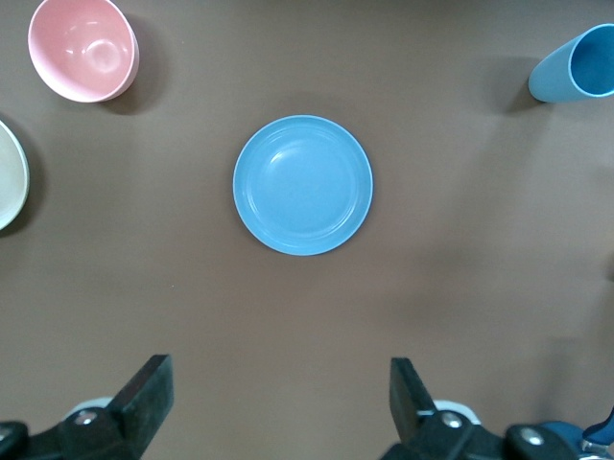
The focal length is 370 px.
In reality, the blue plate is 20.0 cm wide.
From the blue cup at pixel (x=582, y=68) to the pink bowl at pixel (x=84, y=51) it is 68.0 cm.
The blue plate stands 1.6 cm high.
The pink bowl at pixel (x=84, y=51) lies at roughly 51.7 cm from the camera.
